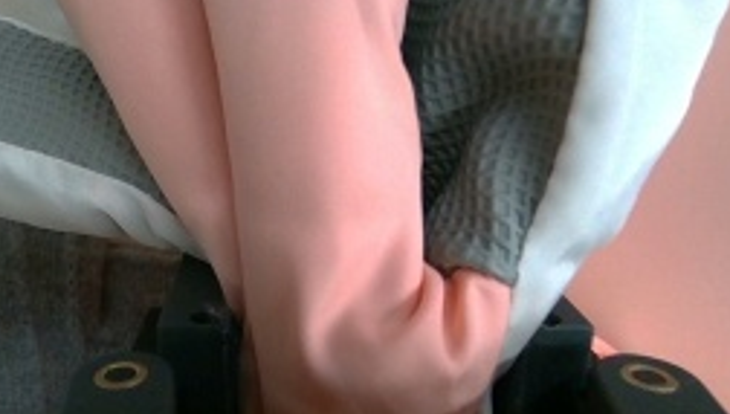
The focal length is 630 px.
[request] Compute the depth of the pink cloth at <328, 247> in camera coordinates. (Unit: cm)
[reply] The pink cloth at <328, 247> sits about 6.9 cm away.
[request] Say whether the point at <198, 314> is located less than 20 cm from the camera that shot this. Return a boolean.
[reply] true
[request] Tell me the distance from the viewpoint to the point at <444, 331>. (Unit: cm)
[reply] Estimated at 7.1 cm.
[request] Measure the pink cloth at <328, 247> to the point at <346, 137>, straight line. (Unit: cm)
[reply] Straight line: 1.2 cm.
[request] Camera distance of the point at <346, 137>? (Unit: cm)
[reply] The point at <346, 137> sits about 6.9 cm away.
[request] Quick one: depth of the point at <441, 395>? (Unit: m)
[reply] Approximately 0.071 m.
